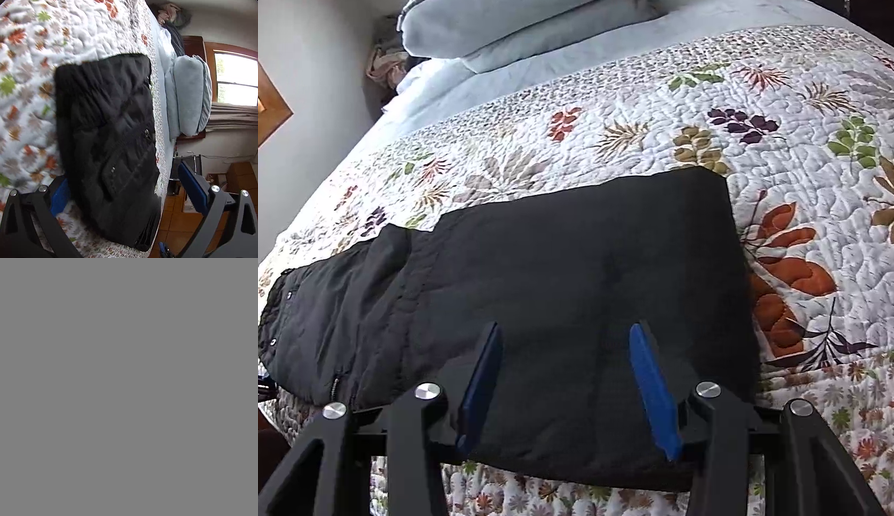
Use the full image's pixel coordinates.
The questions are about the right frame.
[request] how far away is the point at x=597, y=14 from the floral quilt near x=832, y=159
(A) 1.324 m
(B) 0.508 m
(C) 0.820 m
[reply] (C)
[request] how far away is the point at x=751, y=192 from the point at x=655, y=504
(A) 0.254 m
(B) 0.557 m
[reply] (A)
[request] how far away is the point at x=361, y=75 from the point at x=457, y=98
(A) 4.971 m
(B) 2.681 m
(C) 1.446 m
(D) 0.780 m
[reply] (C)
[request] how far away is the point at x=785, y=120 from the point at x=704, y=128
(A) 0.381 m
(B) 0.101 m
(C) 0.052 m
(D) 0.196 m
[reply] (B)
